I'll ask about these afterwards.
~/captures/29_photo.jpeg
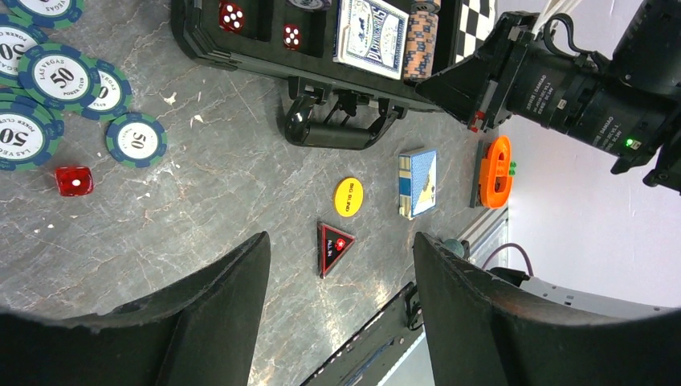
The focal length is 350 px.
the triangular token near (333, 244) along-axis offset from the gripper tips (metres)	0.135
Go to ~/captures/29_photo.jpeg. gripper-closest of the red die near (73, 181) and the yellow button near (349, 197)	red die
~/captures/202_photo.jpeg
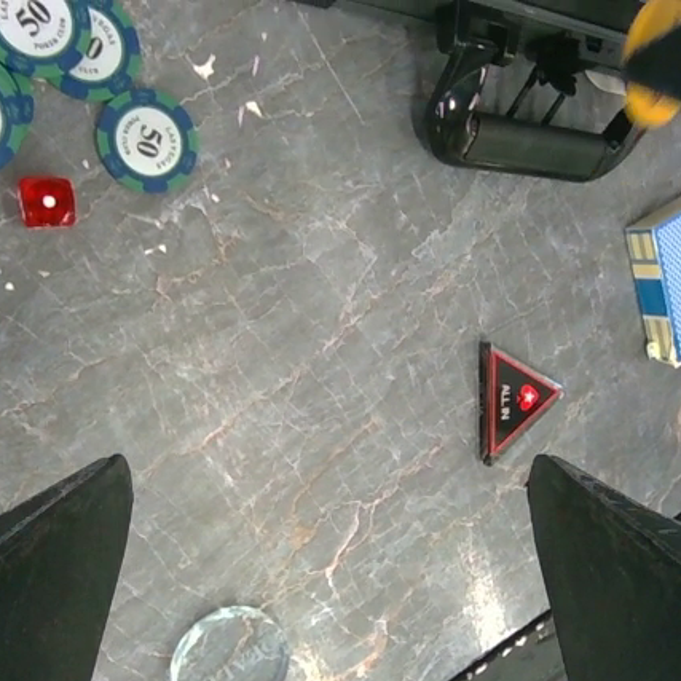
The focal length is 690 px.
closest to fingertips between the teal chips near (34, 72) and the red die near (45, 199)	red die
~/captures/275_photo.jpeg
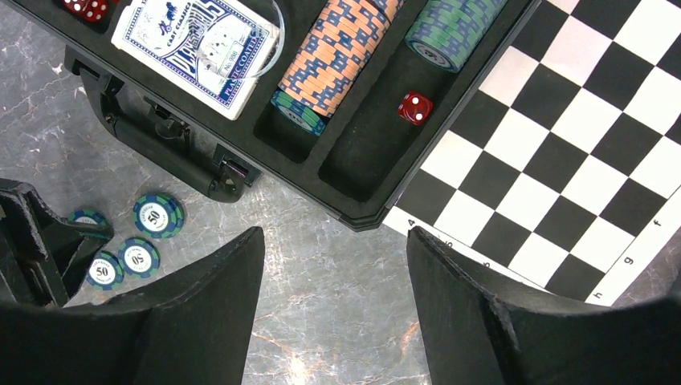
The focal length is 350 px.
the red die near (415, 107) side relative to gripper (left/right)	right
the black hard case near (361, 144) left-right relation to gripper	right
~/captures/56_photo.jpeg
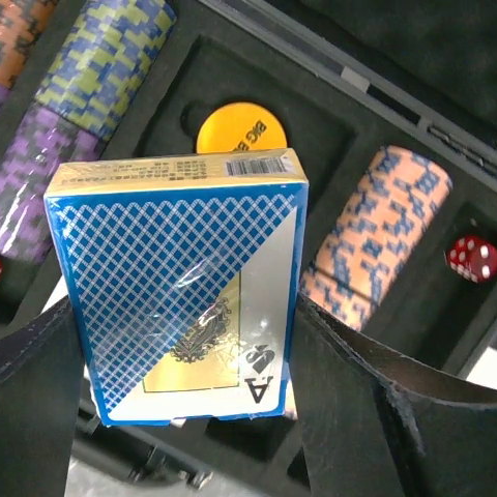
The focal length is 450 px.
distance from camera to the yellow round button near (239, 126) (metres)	0.227
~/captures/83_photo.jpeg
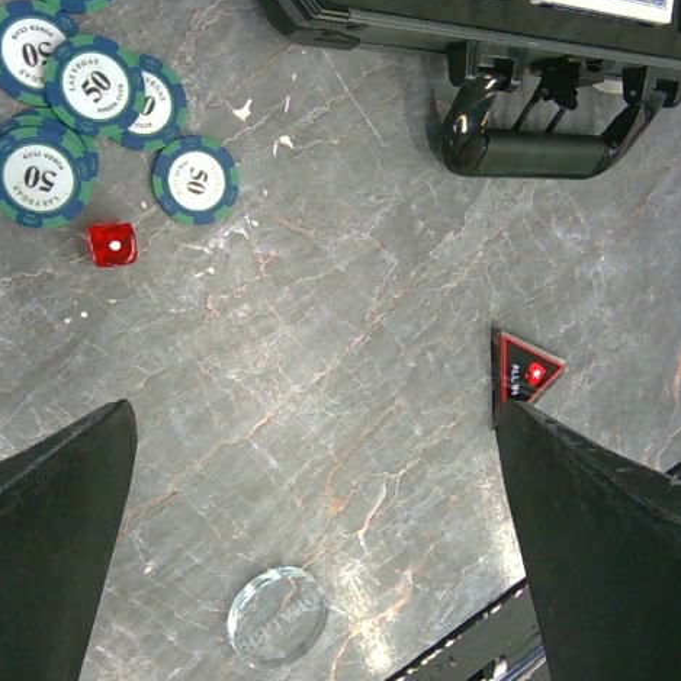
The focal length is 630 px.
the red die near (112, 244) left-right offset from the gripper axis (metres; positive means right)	-0.085
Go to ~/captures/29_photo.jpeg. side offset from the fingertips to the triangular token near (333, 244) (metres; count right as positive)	-0.012
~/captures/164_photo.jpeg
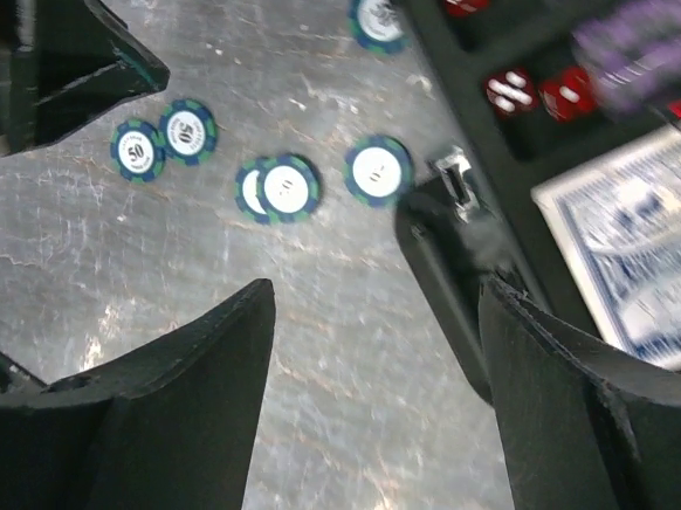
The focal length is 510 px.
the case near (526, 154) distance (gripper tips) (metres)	0.106
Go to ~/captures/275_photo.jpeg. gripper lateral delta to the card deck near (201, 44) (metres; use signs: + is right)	-0.083
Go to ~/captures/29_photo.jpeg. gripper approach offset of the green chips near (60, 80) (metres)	0.111
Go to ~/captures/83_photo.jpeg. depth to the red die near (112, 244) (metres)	0.262
